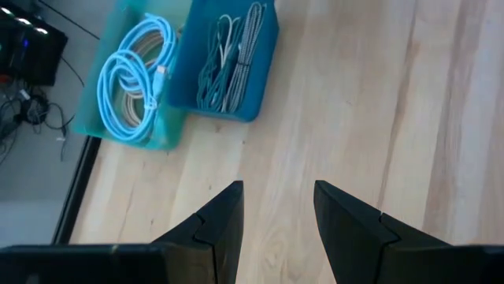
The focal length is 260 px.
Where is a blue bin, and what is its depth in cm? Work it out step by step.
Location: (184, 75)
Edge pixels: (180, 43), (270, 65)
Size in pixels = √((270 - 180)² + (65 - 43)²) = 93 px
True size ≈ 13.7 cm
Distance = focal length × true size / size in pixels = 260 × 13.7 / 93 = 38.3 cm
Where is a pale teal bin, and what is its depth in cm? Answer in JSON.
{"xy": [172, 122], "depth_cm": 39.6}
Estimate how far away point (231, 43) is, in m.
0.403
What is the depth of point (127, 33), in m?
0.478
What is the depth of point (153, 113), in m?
0.385
